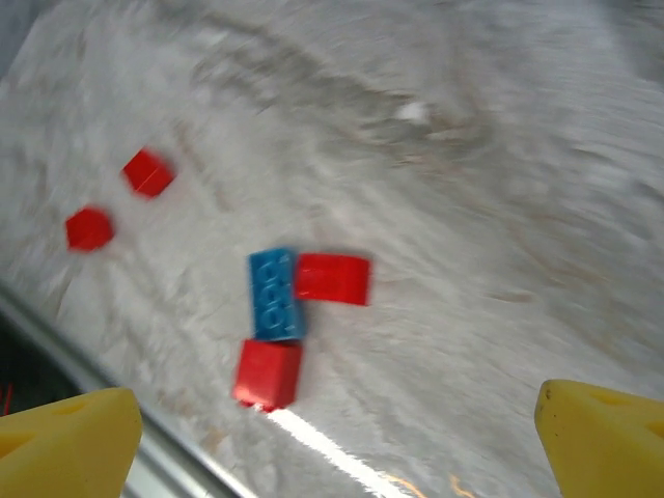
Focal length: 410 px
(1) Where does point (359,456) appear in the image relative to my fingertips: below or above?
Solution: below
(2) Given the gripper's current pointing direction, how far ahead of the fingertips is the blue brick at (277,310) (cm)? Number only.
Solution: 16.2
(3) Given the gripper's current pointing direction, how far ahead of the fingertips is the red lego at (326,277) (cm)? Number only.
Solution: 16.8
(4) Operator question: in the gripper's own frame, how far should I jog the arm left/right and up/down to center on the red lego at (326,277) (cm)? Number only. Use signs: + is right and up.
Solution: (-0.5, -6.1)
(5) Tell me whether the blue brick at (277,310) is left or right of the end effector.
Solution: left
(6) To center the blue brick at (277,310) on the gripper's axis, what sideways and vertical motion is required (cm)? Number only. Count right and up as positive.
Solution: (-3.8, -8.3)
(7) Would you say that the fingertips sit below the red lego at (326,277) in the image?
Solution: yes
